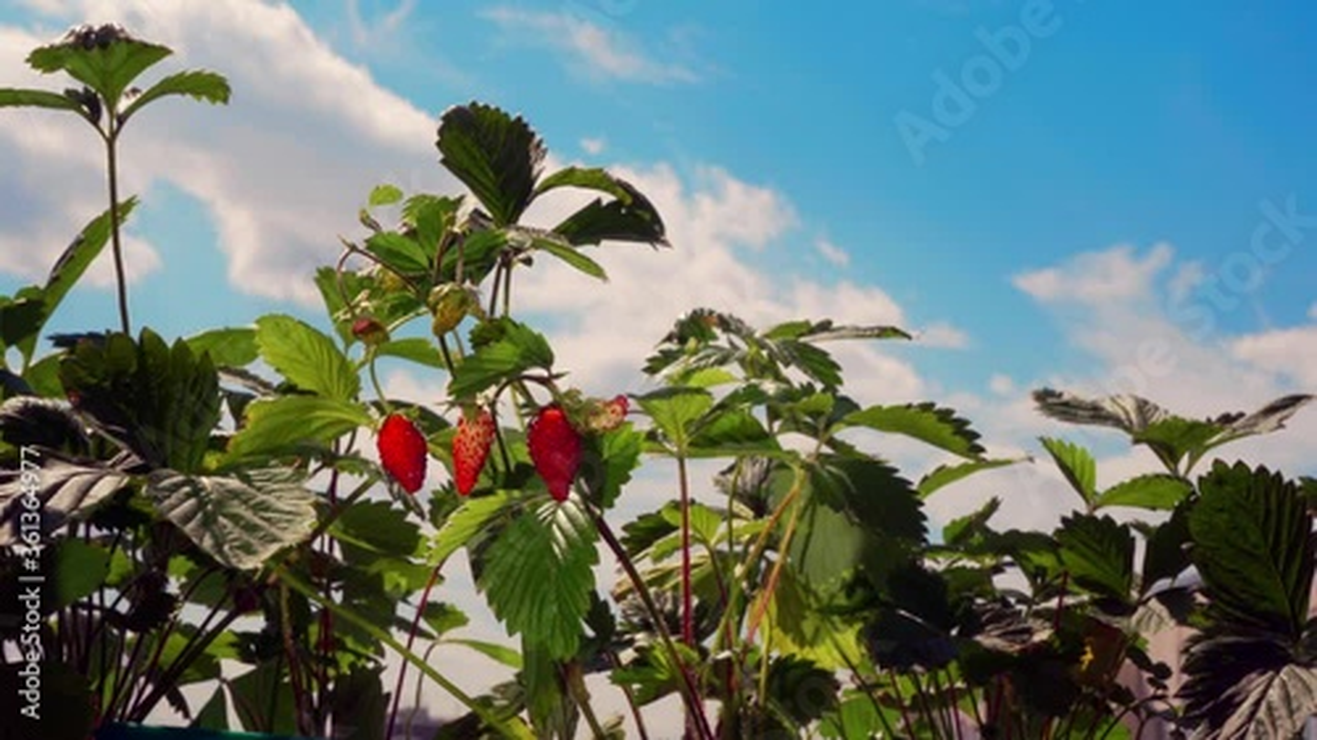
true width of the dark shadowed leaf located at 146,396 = 0.036 meters
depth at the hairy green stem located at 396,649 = 0.556 meters
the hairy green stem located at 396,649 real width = 0.002 meters
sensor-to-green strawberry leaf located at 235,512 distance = 0.501 meters
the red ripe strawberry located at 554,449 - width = 0.011 meters
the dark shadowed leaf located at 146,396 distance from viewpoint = 0.533 meters
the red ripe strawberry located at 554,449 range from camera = 0.538 meters
